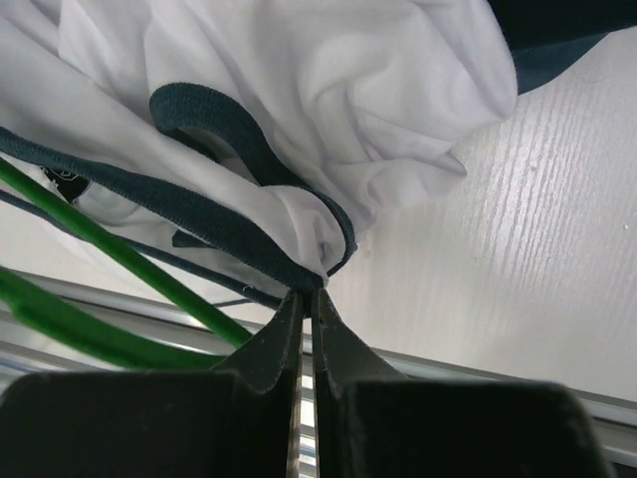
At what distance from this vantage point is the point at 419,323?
225 mm

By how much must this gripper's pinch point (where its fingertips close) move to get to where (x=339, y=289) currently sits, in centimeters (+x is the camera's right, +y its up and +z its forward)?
(1.6, -0.8, 8.3)

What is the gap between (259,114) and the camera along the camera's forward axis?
15.9 cm

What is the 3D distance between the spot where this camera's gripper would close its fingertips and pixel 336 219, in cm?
3.4

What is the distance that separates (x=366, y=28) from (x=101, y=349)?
0.12 m

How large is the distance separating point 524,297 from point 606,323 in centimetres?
4.1

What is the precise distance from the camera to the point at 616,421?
0.21 meters

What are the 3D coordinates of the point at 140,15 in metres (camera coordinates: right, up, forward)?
(-0.068, 0.087, 0.147)

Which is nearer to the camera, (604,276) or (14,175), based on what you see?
(14,175)

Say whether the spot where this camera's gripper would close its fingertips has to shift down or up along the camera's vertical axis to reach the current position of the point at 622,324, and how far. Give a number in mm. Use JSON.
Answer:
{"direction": "down", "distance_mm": 21}

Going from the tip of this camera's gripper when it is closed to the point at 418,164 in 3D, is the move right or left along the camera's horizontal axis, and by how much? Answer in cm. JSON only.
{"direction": "right", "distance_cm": 4.6}

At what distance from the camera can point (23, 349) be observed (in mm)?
326

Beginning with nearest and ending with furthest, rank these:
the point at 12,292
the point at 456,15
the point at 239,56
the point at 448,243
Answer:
the point at 12,292 → the point at 456,15 → the point at 239,56 → the point at 448,243

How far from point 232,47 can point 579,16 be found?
11.1cm

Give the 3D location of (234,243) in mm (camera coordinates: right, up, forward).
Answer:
(-29, 0, 134)

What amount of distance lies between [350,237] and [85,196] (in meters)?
0.12

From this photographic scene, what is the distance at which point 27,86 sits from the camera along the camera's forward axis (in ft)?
0.52

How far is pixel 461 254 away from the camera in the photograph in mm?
207

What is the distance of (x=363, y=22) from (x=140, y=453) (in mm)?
133

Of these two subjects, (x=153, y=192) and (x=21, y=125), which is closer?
(x=153, y=192)

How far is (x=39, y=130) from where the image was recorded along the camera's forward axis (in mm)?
160

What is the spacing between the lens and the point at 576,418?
0.03 meters

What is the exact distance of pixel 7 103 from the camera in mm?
160

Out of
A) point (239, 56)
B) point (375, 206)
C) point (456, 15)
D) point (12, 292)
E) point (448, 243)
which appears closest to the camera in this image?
point (12, 292)

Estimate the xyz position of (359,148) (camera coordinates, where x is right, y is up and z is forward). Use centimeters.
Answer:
(1.8, 4.1, 17.1)

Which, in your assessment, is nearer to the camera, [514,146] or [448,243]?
[514,146]
